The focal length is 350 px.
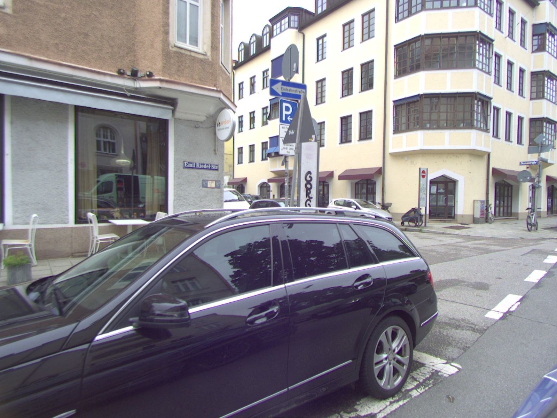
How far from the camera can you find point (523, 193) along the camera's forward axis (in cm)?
2388

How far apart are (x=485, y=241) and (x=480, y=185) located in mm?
9086

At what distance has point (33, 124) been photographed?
22.3 ft

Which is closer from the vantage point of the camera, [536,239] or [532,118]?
[536,239]

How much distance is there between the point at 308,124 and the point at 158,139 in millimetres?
5315

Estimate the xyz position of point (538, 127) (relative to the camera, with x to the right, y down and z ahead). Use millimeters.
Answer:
(18461, -5572, 24561)

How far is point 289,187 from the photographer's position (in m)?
6.23

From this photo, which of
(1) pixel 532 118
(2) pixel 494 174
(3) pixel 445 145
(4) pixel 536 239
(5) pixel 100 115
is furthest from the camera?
(1) pixel 532 118

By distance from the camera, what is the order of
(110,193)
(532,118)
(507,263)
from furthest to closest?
1. (532,118)
2. (110,193)
3. (507,263)

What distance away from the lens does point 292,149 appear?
6.20 metres

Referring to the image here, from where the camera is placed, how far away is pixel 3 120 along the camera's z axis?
21.3 ft

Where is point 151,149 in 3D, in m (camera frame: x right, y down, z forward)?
(-3.27, -1.48, 8.89)

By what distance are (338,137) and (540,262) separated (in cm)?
1762

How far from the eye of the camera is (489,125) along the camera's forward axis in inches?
778

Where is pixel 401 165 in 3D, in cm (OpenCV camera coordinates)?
(736, -250, 2072)

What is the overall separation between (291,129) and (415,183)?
16.7 m

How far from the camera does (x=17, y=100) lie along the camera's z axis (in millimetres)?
6618

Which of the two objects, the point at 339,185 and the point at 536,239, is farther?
the point at 339,185

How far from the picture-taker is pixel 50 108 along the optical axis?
22.8 ft

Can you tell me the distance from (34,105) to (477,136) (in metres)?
19.8

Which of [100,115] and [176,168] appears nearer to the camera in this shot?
[176,168]

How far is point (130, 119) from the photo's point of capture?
32.2 feet

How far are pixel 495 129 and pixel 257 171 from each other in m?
19.8
